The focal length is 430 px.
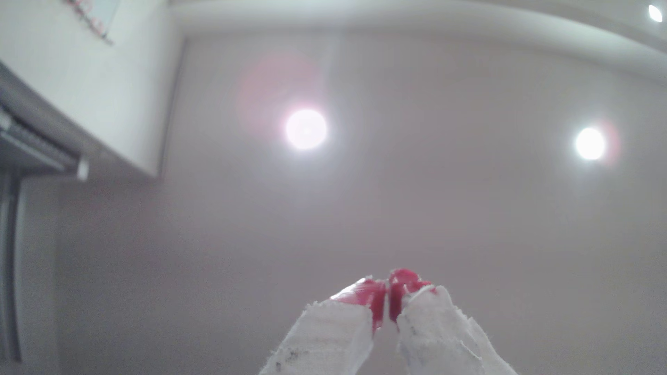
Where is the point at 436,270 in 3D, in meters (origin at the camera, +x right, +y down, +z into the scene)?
(0.229, 0.199, 1.117)

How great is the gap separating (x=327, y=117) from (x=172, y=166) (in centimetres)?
48.1

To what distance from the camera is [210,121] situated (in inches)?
47.13

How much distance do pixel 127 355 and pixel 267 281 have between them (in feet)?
1.734

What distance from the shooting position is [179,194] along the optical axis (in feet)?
3.785

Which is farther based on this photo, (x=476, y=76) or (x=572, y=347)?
(x=476, y=76)

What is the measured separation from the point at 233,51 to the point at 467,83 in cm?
73.8

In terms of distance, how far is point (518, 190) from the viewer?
116.2 centimetres

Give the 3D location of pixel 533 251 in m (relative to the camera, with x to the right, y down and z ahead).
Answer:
(0.526, 0.158, 1.127)

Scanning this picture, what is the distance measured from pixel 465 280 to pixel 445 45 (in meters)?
0.722

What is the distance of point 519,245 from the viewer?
1130 mm

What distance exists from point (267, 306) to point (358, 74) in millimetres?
713

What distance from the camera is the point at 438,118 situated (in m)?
1.203

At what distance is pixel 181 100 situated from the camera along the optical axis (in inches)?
47.68

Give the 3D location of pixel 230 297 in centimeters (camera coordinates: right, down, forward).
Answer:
(-32.3, 27.6, 109.8)

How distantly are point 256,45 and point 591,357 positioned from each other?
146.7 cm

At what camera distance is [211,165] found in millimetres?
1171

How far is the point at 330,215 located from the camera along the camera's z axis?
1.144 meters

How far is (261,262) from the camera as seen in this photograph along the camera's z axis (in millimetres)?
1118
